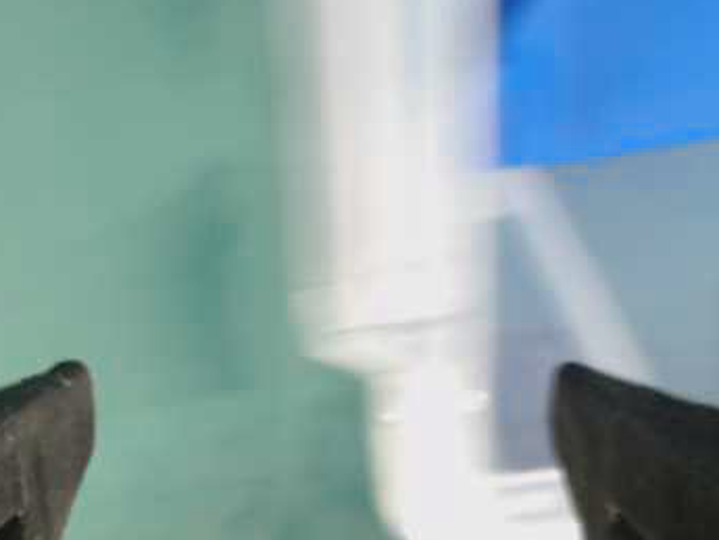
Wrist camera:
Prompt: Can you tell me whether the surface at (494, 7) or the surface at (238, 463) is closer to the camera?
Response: the surface at (494, 7)

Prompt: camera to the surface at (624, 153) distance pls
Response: 36.9 cm

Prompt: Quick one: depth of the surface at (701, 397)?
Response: 43.7 cm

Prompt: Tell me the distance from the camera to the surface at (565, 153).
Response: 36.9 cm

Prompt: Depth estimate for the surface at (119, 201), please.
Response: 37.9 cm

